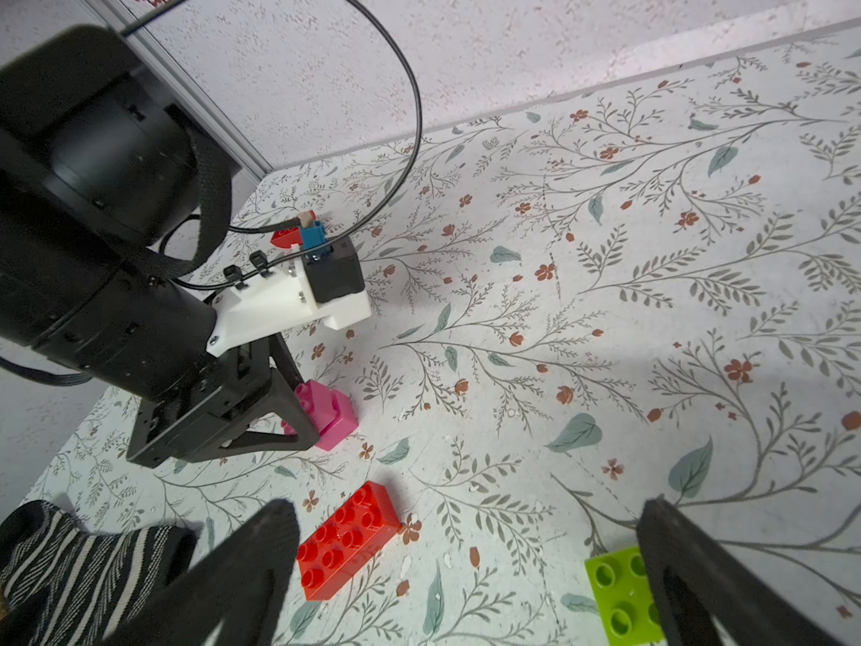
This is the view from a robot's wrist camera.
Q: Hey, is the lime-green square brick within 7.2 cm of your fingertips right now?
A: No.
